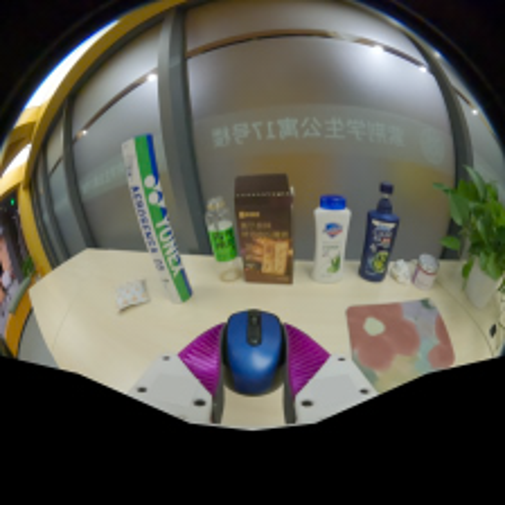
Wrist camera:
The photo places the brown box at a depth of 15.0 in.
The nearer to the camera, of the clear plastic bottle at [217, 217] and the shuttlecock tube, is the shuttlecock tube.
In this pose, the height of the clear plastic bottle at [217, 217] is 7.9 in.
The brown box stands 9.7 in high.
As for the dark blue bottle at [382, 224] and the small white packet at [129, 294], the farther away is the small white packet.
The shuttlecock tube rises 14.5 in from the tabletop.
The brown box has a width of 4.3 in.
